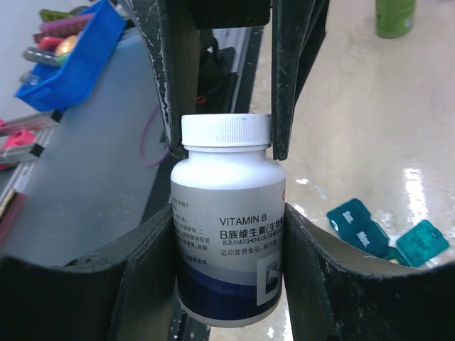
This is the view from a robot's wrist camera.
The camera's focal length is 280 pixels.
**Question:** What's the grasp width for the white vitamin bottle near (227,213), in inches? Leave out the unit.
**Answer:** 1.8

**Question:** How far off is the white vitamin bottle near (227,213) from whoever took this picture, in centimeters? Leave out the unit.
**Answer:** 10.2

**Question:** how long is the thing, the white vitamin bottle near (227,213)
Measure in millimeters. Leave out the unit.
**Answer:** 85

